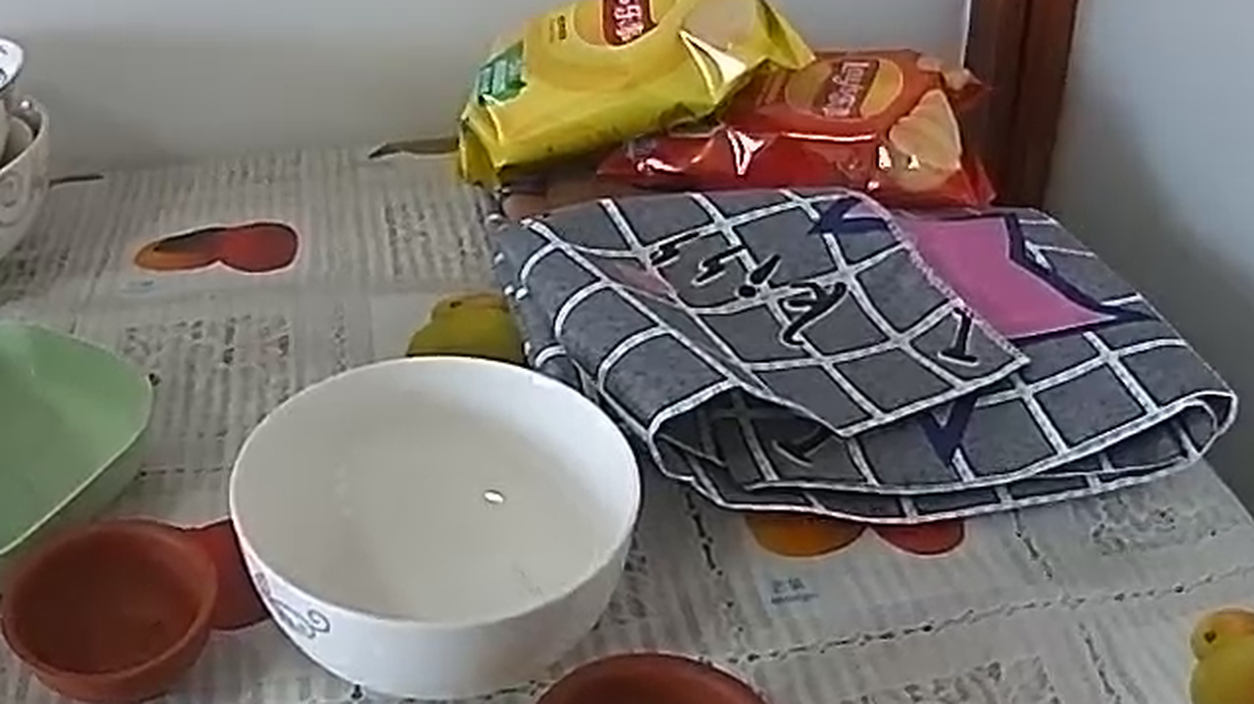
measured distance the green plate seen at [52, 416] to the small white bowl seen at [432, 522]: 18.4 cm
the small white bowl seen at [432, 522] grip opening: 12.0 cm
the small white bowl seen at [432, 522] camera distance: 41.5 cm
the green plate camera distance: 48.6 cm
